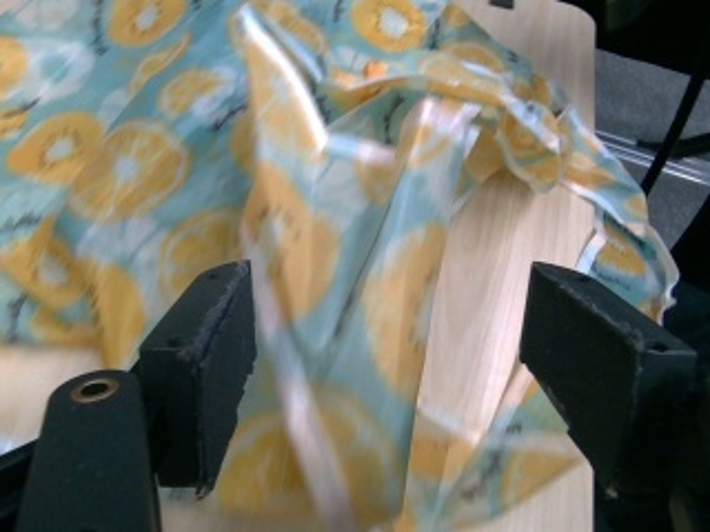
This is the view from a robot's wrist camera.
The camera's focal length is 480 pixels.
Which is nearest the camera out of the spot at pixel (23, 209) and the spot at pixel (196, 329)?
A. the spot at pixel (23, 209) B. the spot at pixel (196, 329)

B.

